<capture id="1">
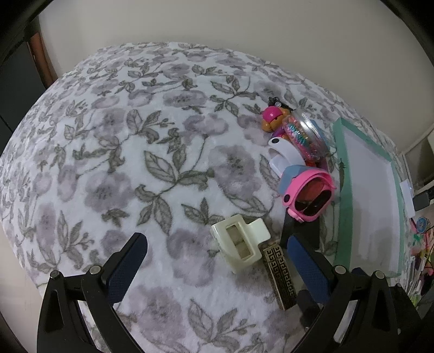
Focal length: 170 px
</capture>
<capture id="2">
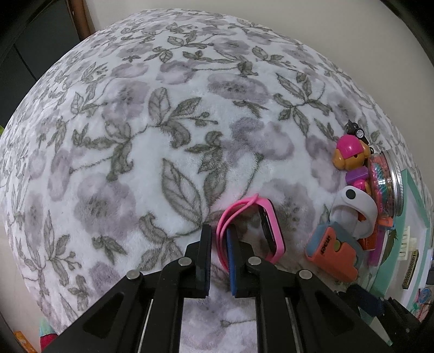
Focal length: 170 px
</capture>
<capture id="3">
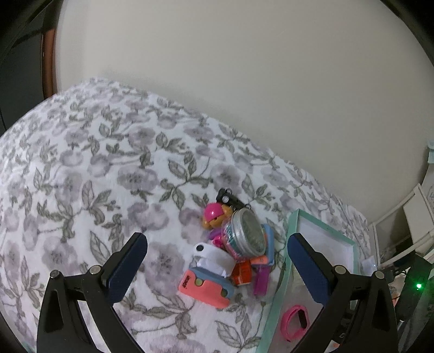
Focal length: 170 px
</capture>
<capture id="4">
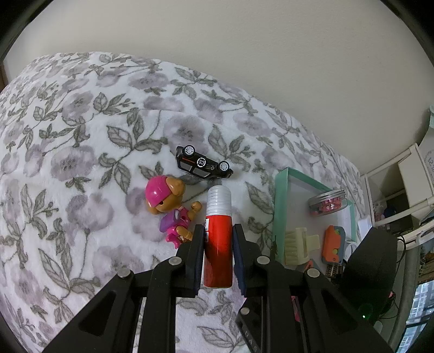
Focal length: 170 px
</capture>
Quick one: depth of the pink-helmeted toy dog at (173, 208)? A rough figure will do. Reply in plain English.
Looking through the camera, the pink-helmeted toy dog at (173, 208) is about 16 cm away.

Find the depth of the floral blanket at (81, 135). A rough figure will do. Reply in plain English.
From the viewpoint of this photo, the floral blanket at (81, 135) is 17 cm away.

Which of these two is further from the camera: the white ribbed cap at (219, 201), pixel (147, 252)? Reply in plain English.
When the white ribbed cap at (219, 201) and pixel (147, 252) are compared by camera distance, the farther is pixel (147, 252).

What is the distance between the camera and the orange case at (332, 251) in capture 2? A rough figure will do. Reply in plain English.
The orange case at (332, 251) in capture 2 has a depth from the camera of 11 cm.

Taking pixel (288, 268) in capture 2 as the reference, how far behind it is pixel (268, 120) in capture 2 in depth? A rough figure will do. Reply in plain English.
Depth-wise, pixel (268, 120) in capture 2 exceeds pixel (288, 268) in capture 2 by 4 cm.

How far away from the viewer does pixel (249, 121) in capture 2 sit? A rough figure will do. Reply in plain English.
The picture puts pixel (249, 121) in capture 2 at a depth of 16 cm.

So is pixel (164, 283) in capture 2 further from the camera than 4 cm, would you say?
yes

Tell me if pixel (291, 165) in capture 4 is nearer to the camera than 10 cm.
no

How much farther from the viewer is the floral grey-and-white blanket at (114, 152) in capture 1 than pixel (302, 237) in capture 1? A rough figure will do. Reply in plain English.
From the camera, the floral grey-and-white blanket at (114, 152) in capture 1 is more distant than pixel (302, 237) in capture 1 by 10 cm.

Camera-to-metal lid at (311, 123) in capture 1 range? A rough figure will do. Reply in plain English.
In camera coordinates, the metal lid at (311, 123) in capture 1 has a depth of 15 cm.

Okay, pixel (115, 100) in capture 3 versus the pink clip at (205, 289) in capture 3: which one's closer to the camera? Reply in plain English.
Between pixel (115, 100) in capture 3 and the pink clip at (205, 289) in capture 3, the one more in the foreground is the pink clip at (205, 289) in capture 3.

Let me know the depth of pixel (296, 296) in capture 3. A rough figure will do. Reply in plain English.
The range from the camera to pixel (296, 296) in capture 3 is 22 cm.

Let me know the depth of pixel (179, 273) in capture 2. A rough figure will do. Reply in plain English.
The estimated depth of pixel (179, 273) in capture 2 from the camera is 7 cm.

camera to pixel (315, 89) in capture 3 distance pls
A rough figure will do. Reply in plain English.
The estimated depth of pixel (315, 89) in capture 3 from the camera is 32 cm.

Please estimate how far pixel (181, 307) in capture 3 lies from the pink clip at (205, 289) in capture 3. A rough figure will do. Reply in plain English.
The real-world distance between pixel (181, 307) in capture 3 and the pink clip at (205, 289) in capture 3 is approximately 4 cm.

